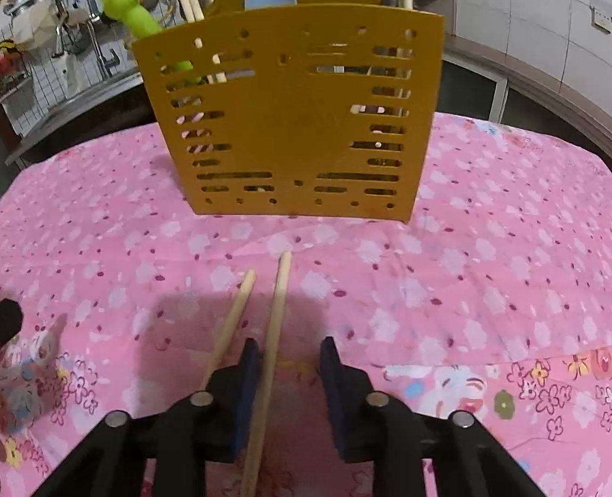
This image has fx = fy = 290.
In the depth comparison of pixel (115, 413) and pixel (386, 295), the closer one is pixel (115, 413).
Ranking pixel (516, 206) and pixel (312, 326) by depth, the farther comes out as pixel (516, 206).
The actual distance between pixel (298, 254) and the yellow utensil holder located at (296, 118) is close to 7.5 cm.
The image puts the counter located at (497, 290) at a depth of 14.1 cm.
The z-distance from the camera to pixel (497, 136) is 26.6 cm.
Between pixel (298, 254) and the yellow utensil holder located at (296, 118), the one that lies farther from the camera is pixel (298, 254).
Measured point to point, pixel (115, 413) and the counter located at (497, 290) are 18.8 cm apart.
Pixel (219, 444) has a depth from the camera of 5.9 cm.
